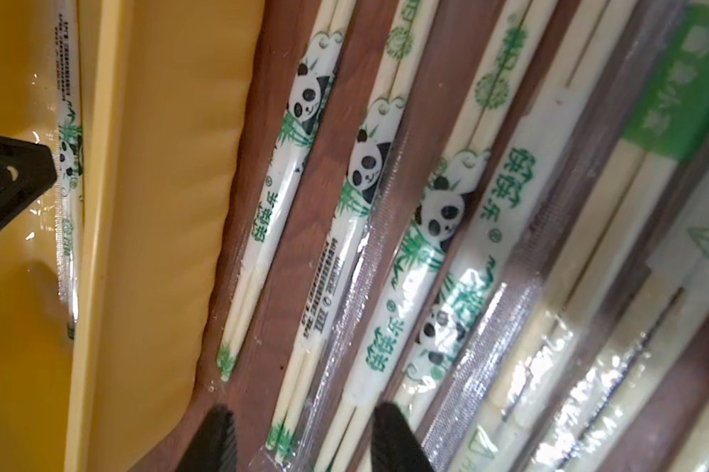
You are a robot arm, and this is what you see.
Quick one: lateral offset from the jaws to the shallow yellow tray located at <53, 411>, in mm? Best guess: 122mm to the left.
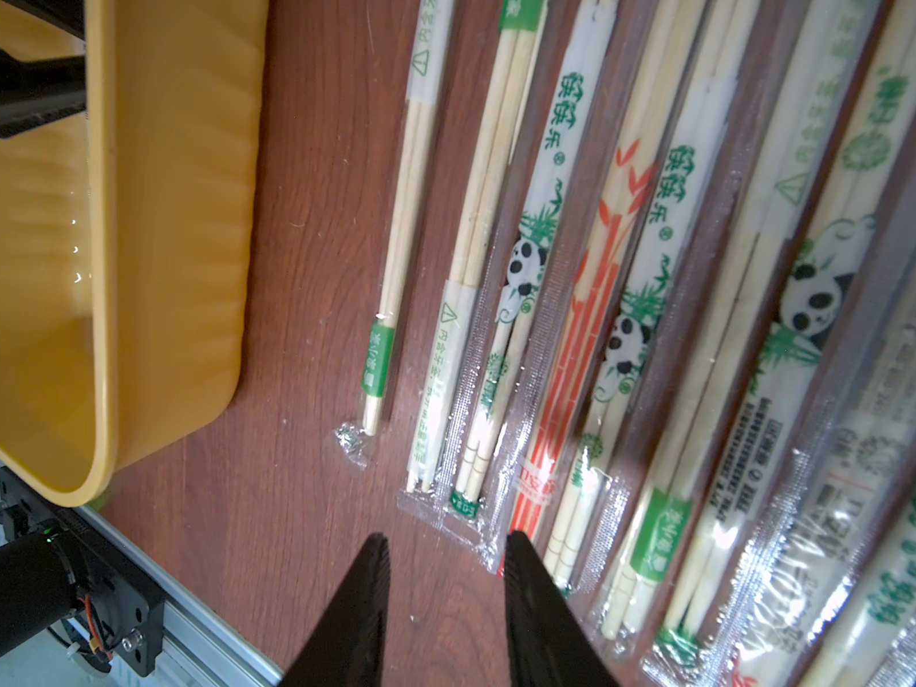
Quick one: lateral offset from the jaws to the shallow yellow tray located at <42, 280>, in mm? Best guess: 230mm to the left.
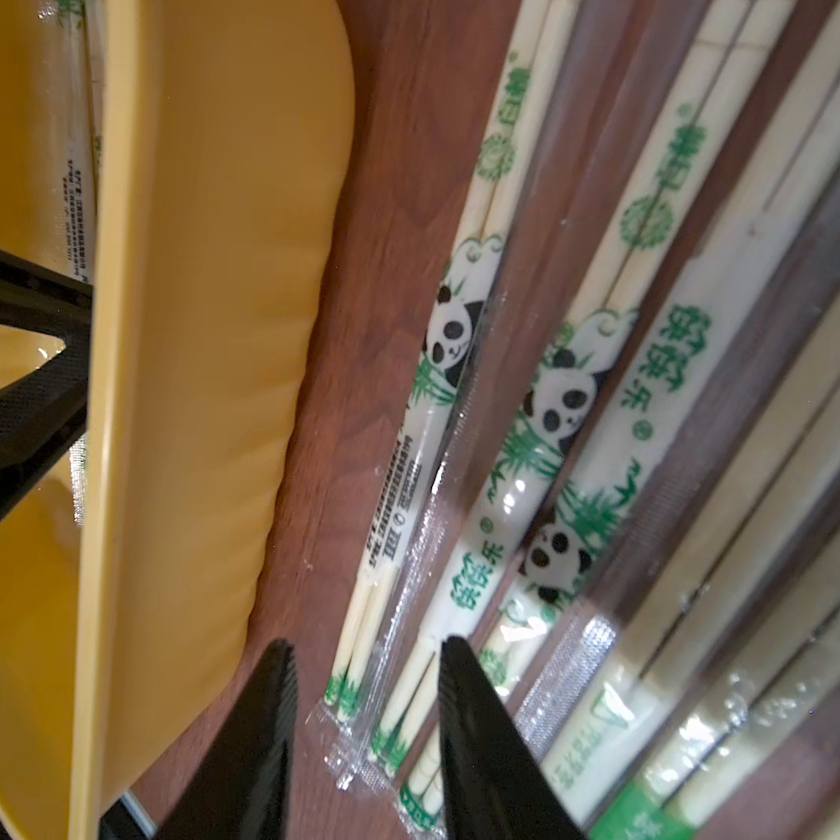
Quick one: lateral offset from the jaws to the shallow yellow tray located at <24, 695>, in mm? Best guess: 122mm to the left.
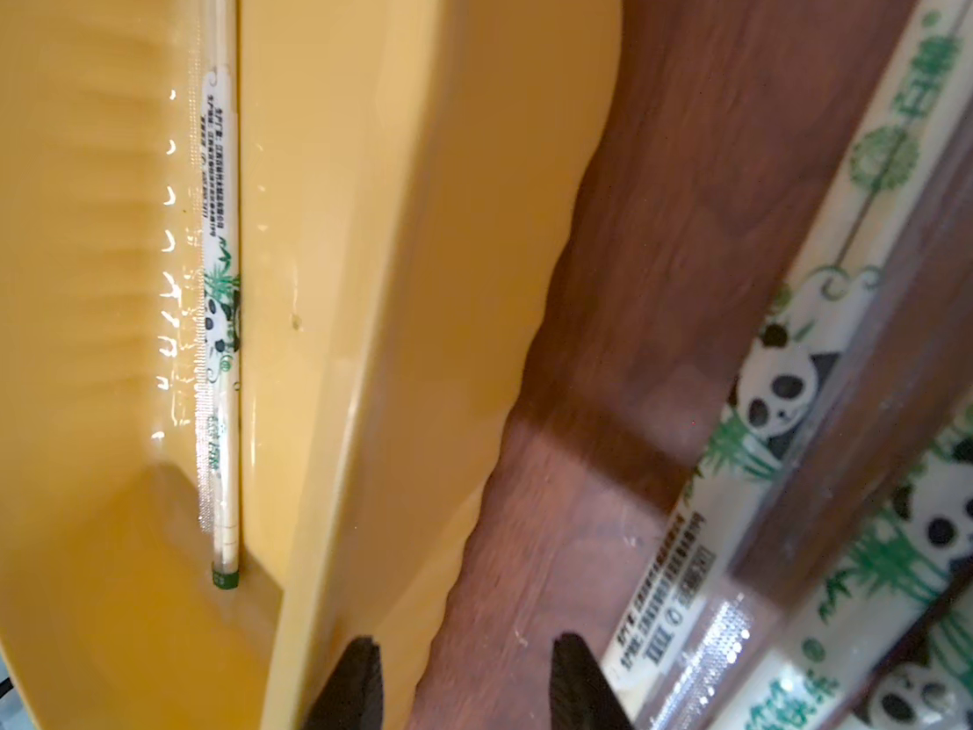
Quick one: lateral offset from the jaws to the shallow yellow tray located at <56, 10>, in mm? Best guess: 116mm to the left.
